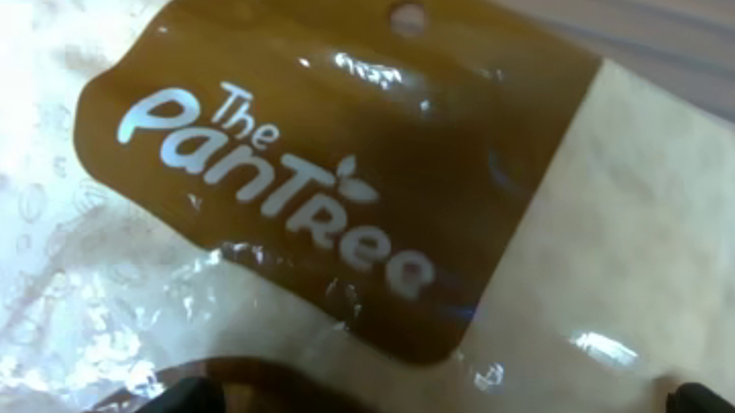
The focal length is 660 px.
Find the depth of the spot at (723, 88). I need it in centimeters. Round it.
11 cm
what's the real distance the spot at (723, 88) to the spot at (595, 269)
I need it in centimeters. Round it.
4 cm
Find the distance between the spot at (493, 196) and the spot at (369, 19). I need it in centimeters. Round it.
4 cm
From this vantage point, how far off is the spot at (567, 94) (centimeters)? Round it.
11 cm
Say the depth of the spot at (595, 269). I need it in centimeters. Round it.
11 cm
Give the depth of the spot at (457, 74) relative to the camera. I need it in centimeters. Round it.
11 cm
